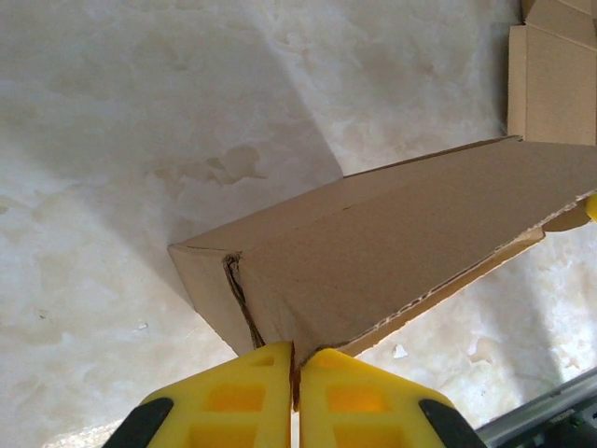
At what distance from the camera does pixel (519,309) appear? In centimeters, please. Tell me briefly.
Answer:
It's 39.7 cm away.
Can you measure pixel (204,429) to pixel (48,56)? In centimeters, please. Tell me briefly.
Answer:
Roughly 25.3 cm in a straight line.
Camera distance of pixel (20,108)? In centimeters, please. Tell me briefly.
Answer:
About 21.6 cm.
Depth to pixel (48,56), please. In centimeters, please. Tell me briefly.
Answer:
Approximately 22.3 cm.
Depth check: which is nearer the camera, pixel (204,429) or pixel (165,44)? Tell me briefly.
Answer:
Pixel (204,429) is closer.
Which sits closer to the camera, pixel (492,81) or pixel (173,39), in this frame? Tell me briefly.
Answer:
Pretty sure it's pixel (173,39).
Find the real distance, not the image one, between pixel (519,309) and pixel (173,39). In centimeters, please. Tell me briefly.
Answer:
My estimate is 42.2 cm.
